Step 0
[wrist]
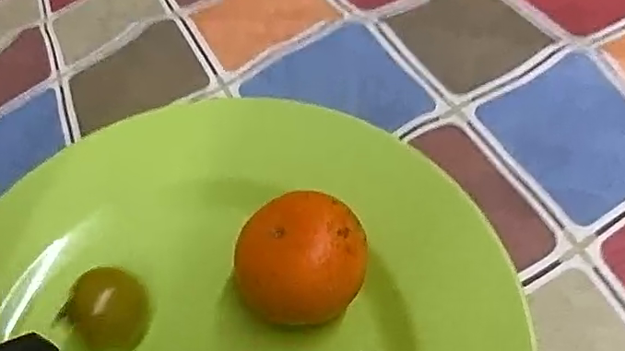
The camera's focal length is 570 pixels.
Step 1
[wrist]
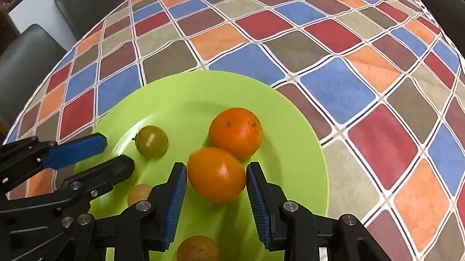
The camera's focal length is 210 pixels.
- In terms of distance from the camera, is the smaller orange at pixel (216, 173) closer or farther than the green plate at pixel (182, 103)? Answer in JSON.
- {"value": "closer"}
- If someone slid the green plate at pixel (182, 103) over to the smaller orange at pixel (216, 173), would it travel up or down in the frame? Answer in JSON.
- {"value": "down"}
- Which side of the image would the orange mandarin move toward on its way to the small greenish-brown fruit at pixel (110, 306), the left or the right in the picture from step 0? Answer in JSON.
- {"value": "left"}
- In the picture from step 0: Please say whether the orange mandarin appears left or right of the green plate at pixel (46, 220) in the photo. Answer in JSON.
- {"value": "right"}
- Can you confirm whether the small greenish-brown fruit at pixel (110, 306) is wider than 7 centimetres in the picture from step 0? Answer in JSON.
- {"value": false}
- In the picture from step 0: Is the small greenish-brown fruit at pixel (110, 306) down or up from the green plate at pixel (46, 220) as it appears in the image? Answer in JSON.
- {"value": "down"}
